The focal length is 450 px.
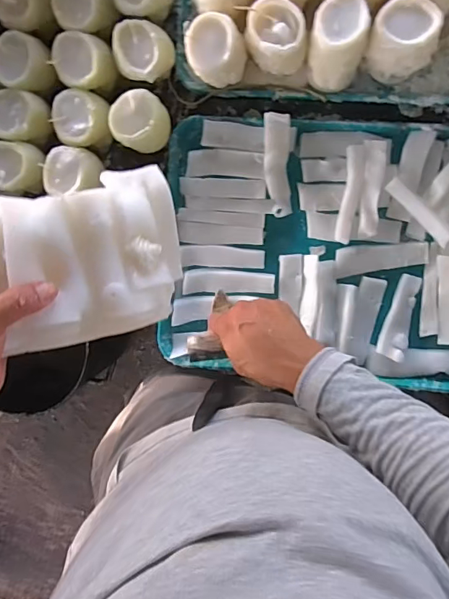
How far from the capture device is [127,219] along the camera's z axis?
0.383m

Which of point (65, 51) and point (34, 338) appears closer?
point (34, 338)

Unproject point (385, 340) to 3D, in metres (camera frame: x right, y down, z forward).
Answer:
(0.215, 0.054, 0.598)

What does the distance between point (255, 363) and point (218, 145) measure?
1.027 ft

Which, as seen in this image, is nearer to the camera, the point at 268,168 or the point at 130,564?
the point at 130,564

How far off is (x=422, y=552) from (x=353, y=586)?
0.248 feet

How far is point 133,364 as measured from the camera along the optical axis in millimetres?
1358

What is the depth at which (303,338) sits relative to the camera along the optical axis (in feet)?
1.496

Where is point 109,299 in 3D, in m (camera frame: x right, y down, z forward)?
(-0.097, -0.001, 0.385)

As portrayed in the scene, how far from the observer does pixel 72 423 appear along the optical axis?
1401mm

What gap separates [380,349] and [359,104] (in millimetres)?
324

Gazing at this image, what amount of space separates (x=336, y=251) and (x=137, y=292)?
31.0 centimetres

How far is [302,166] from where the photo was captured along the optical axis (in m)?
0.591

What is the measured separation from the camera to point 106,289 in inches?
15.03

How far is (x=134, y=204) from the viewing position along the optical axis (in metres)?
0.387

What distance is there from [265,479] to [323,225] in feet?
1.235

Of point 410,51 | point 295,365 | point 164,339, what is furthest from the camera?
point 164,339

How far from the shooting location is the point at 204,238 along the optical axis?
0.620m

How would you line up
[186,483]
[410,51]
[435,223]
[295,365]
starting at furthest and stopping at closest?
[435,223], [410,51], [295,365], [186,483]

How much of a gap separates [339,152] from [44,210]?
1.275 feet

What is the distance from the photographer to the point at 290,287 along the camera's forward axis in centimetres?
61.1

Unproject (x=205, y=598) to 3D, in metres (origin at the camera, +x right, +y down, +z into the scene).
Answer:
(-0.009, 0.148, 0.235)

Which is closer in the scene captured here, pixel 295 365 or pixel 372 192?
pixel 295 365
